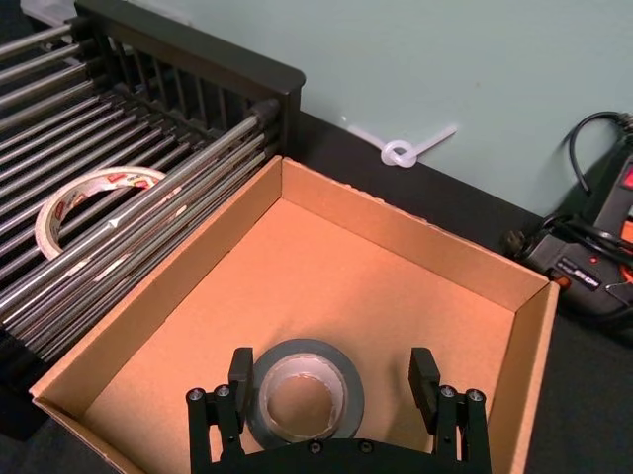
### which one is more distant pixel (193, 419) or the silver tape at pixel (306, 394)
silver tape at pixel (306, 394)

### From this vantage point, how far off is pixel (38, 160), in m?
0.303

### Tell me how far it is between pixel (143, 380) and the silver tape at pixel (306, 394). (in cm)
8.9

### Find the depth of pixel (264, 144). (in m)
0.267

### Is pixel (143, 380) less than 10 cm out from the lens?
no

